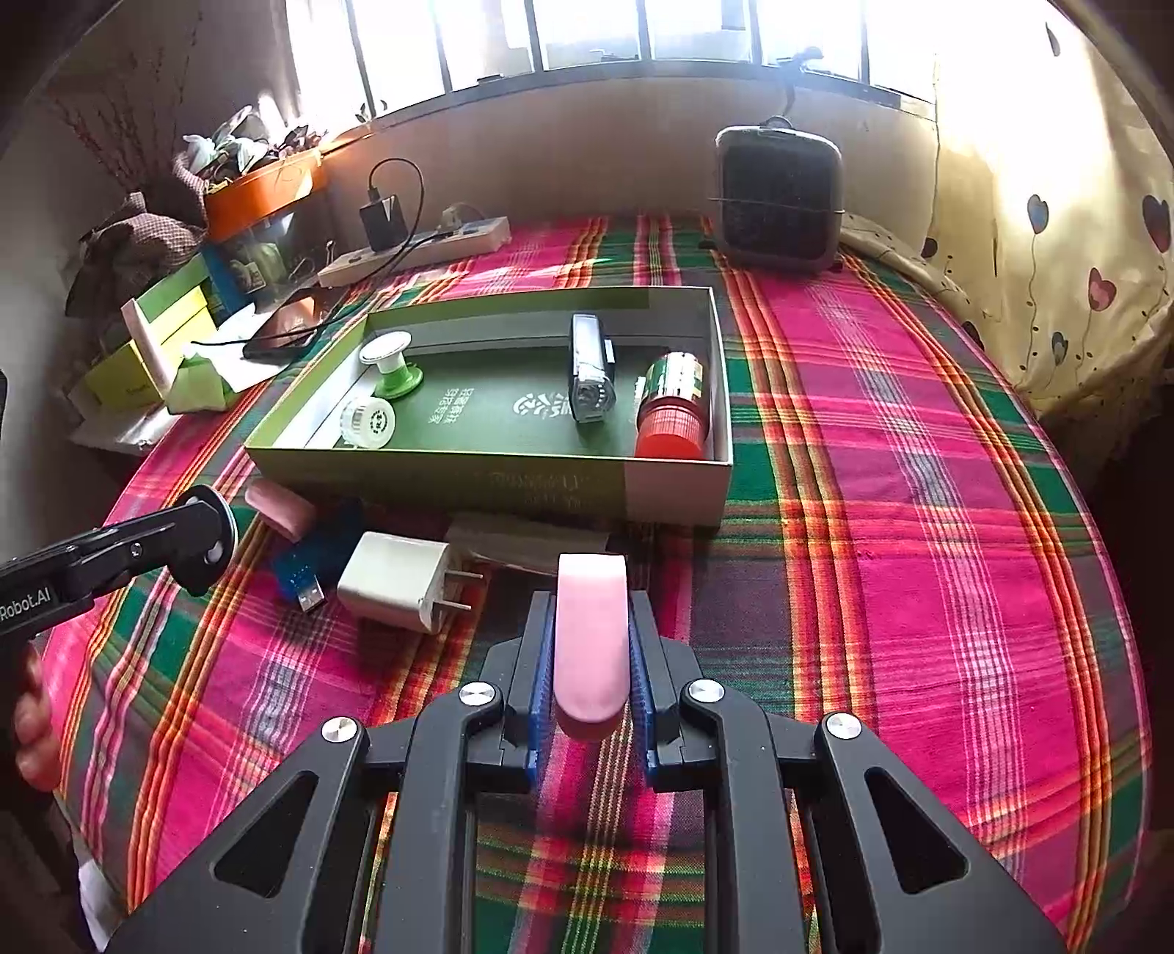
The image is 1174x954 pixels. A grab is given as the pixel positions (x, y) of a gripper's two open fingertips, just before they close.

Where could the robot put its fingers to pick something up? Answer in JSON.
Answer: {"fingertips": [[559, 380], [635, 376]]}

